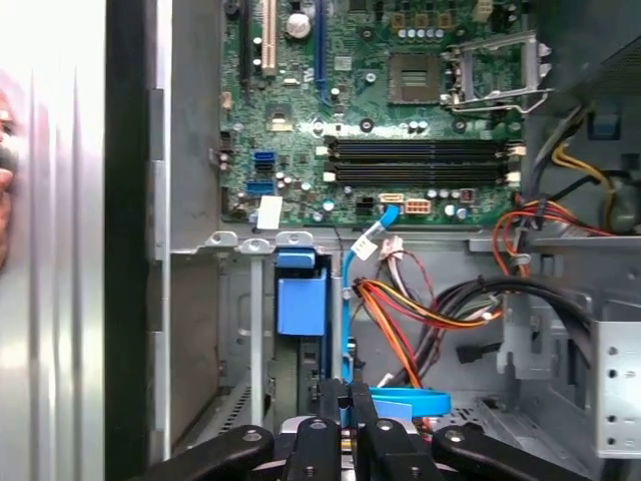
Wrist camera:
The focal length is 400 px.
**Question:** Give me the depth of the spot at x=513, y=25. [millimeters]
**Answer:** approx. 314 millimeters

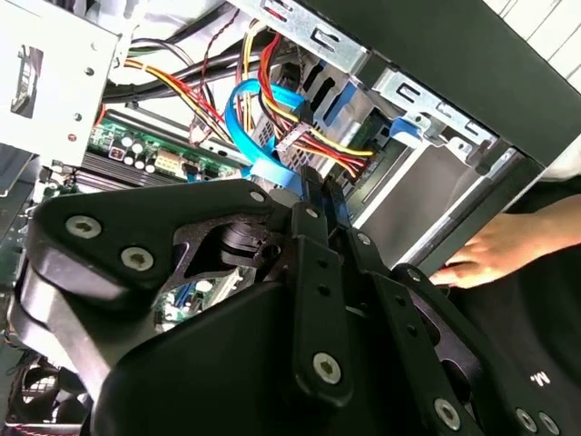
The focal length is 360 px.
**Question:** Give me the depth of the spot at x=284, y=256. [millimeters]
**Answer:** approx. 103 millimeters

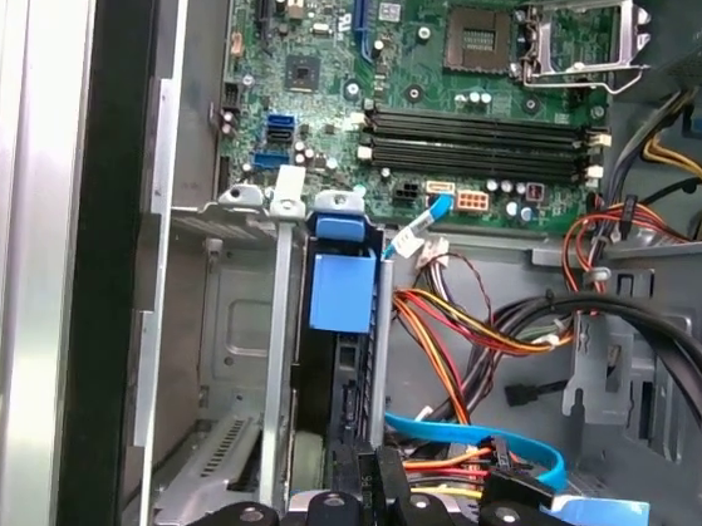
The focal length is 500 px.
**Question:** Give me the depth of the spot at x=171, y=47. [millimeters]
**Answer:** approx. 162 millimeters

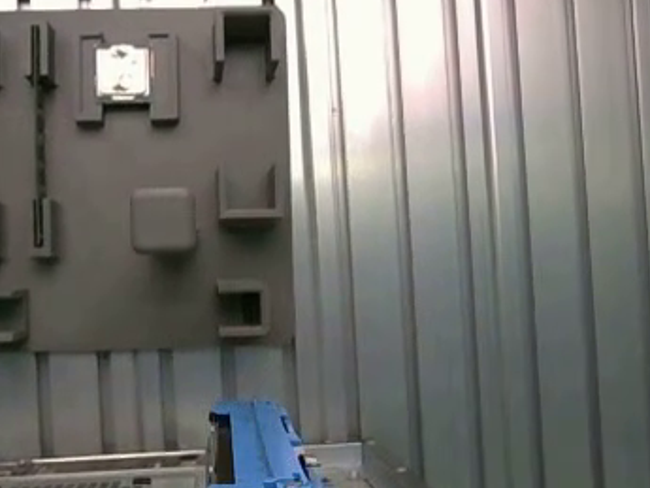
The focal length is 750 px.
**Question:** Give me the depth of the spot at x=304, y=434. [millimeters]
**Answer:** approx. 481 millimeters

